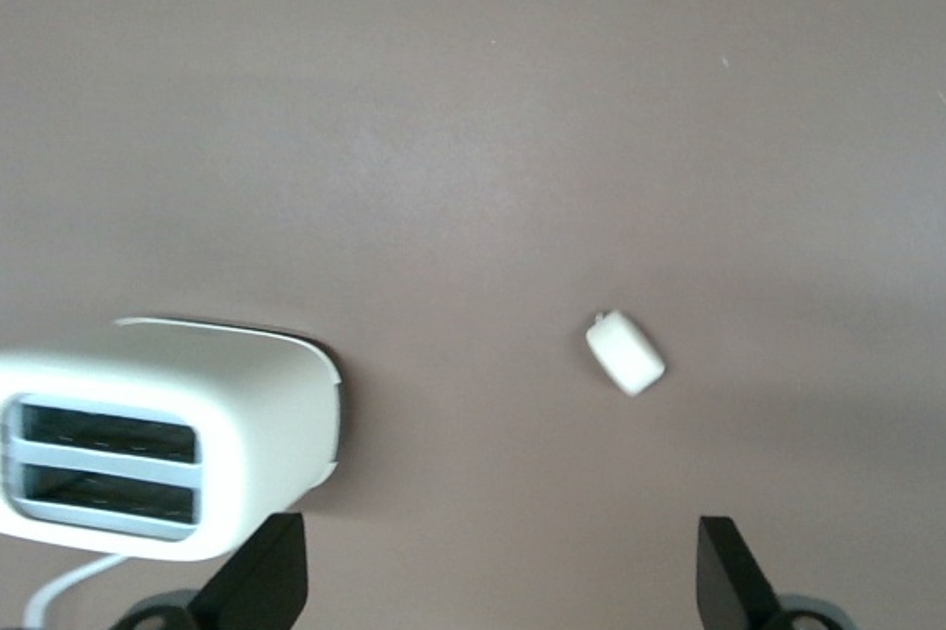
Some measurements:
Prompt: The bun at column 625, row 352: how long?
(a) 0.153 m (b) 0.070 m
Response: b

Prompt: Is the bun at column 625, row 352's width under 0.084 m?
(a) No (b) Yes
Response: b

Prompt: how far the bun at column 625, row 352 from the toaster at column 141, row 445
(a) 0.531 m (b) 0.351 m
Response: b

